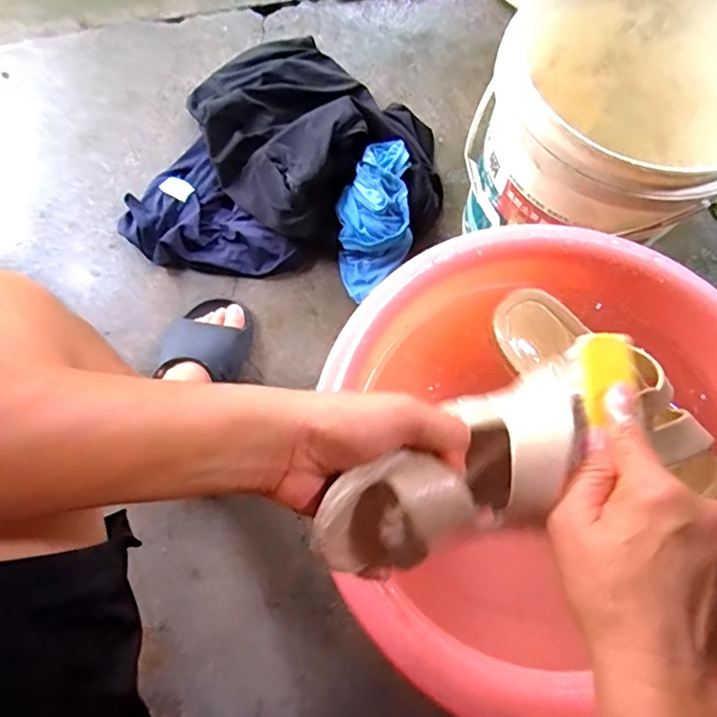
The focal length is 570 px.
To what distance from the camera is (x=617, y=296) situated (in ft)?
1.949

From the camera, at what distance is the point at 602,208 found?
622 millimetres

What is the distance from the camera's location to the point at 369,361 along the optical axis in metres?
0.552

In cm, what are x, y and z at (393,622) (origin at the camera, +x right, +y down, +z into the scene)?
(2.8, 21.6, 46.5)

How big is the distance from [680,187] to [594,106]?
1.133 feet

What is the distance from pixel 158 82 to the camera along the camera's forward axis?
1.026 meters

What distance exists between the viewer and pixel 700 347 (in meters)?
0.569

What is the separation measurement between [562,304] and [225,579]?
0.562 m

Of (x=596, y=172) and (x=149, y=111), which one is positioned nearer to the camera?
(x=596, y=172)

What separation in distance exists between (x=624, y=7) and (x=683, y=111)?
0.515ft

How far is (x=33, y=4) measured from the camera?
1056 millimetres

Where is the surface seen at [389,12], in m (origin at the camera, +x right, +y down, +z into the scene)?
(0.059, -0.655, 1.076)

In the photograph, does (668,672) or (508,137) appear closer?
(668,672)

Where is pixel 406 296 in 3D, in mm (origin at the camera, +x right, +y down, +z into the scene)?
(48, -62, 563)

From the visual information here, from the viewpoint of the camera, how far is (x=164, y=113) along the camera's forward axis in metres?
0.993

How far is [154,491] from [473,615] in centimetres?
44.8

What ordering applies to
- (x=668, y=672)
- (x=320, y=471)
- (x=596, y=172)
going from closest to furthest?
(x=668, y=672) → (x=320, y=471) → (x=596, y=172)

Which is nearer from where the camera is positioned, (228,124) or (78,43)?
(228,124)

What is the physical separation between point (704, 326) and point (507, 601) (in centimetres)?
35.2

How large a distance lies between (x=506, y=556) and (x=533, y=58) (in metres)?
0.644

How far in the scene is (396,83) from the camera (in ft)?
3.412

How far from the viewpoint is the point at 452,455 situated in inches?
12.94

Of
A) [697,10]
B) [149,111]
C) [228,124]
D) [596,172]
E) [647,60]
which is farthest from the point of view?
[149,111]
